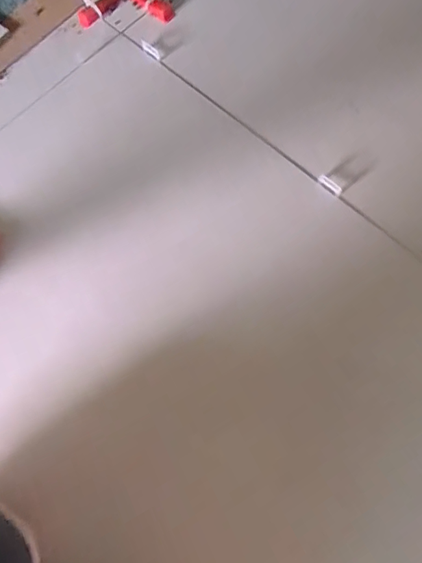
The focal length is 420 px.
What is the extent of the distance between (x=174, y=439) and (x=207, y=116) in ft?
1.617

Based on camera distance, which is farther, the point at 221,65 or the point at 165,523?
the point at 221,65

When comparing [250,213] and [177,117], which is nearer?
[250,213]

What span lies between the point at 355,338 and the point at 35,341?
45.2 centimetres

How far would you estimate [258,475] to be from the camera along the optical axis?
0.587m

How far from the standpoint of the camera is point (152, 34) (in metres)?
0.666

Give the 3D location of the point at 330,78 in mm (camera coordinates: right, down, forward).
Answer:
(208, -355, 707)

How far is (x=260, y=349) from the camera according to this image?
60.3cm

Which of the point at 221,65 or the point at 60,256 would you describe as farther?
the point at 221,65

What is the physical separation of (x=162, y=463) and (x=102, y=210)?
0.353m

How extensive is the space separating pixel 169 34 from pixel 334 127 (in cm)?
31.1

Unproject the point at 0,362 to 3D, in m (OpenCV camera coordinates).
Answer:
(-0.303, 0.114, 0.618)

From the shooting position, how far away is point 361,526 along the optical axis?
0.557 meters

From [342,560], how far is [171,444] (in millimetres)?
248

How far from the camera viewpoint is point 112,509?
0.560m

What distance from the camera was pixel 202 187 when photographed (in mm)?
630

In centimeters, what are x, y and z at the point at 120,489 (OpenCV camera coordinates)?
(-11.7, 26.5, 56.9)

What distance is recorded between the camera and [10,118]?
0.601m

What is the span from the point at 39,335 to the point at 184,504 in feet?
0.987

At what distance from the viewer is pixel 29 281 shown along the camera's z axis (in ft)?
1.836

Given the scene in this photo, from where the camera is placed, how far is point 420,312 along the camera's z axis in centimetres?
56.5
